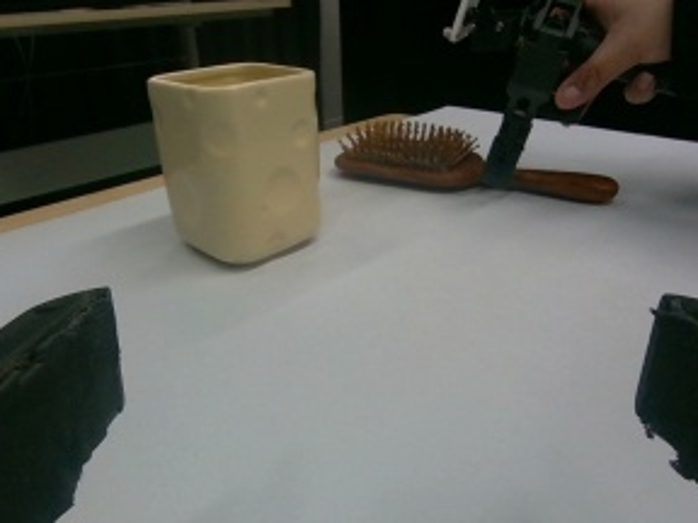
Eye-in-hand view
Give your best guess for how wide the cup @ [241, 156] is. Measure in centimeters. Approximately 9.8 centimeters.
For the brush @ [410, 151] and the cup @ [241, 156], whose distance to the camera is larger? The brush lies farther out.
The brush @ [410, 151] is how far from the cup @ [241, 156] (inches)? Just about 7.9 inches.
